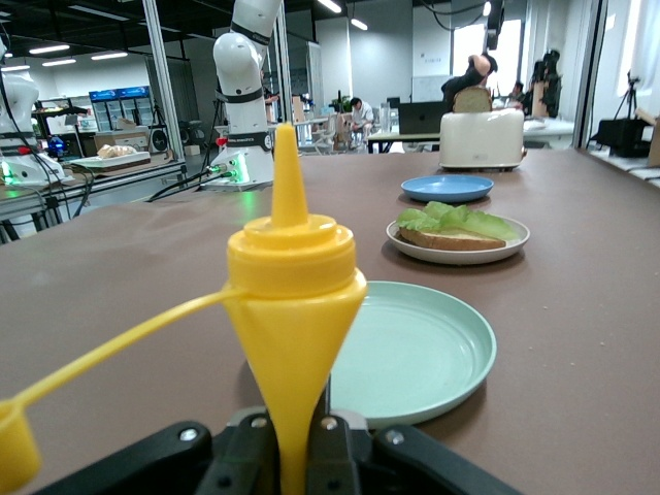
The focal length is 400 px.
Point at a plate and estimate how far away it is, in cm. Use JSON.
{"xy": [418, 351], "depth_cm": 33.4}
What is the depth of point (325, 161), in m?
1.546
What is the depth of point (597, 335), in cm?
34.8
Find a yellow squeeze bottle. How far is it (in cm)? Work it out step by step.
Location: (299, 284)
Edges: (235, 327), (367, 286)
Size in the image = sqrt((367 - 235)^2 + (327 - 286)^2) = 138 px
Physical size: about 3.8 cm
Depth = focal length * physical size / size in the image = 400 * 3.8 / 138 = 11.0 cm
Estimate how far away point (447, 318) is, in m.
0.370
